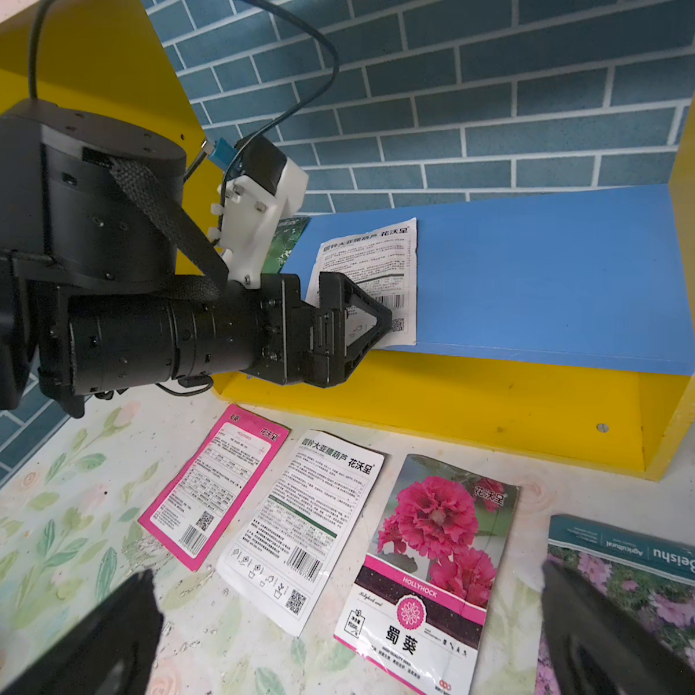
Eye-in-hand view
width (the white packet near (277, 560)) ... 10 cm
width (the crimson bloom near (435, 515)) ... 7 cm
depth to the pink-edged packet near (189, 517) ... 45 cm
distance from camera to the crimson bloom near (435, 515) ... 37 cm
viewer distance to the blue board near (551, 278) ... 32 cm
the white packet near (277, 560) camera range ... 39 cm
